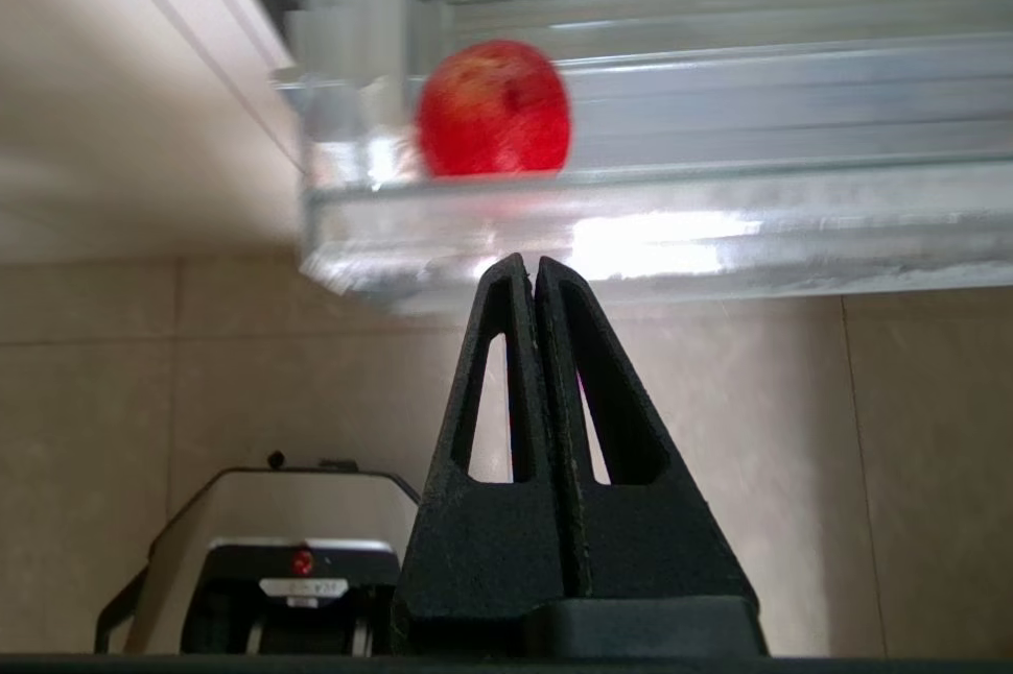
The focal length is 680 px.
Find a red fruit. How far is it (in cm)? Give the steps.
Pixel: (492, 109)
Opposite edges: (417, 112), (570, 104)
Apparent size = √((570 - 417)² + (112 - 104)²) = 153 px
Real size ≈ 7.2 cm
Distance = focal length · real size / apparent size = 680 · 7.2 / 153 = 32.0 cm
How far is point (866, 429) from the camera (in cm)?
114.5
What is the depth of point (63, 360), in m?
1.262
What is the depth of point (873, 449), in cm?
113.9
